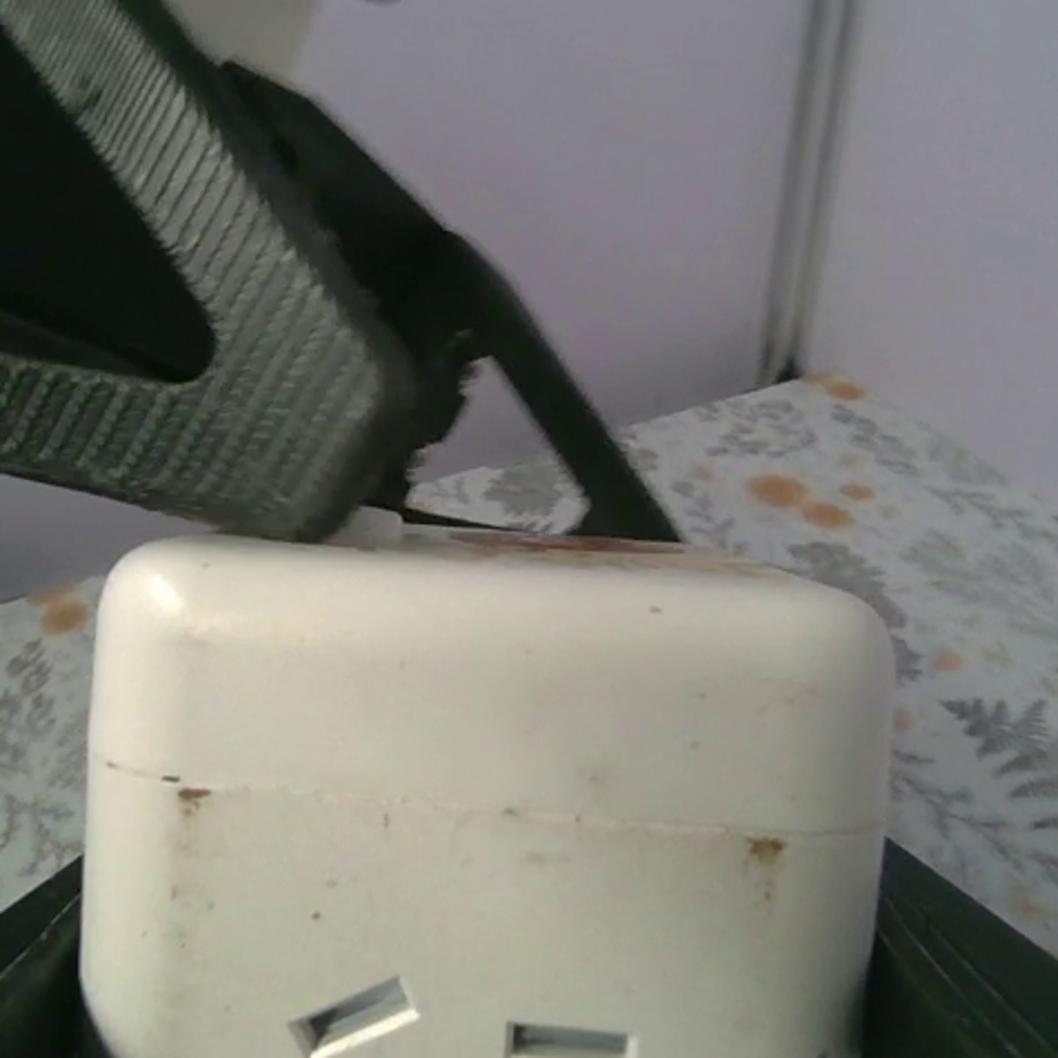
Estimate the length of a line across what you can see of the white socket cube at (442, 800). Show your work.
True size ≈ 5.6 cm
Edges: (87, 800), (887, 800)
Size in the image = 887 - 87 = 800 px
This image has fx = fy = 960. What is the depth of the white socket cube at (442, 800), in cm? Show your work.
Distance from the camera = focal length · true size / size in the image = 960 · 5.6 / 800 = 6.7 cm
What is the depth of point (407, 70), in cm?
58.9
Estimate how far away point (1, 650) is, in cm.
58.6
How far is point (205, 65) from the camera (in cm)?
7.8
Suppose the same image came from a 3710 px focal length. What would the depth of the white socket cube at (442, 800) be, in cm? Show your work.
Distance from the camera = focal length · true size / size in the image = 3710 · 5.6 / 800 = 26.0 cm
